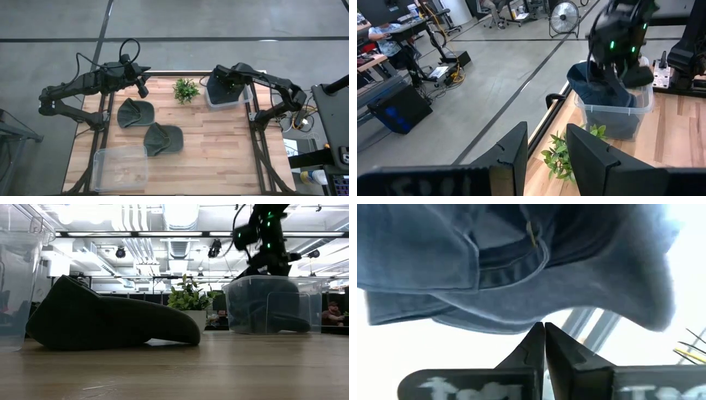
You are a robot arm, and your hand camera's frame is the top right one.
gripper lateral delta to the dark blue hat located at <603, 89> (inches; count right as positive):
6.8
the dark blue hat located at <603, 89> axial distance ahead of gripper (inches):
13.6
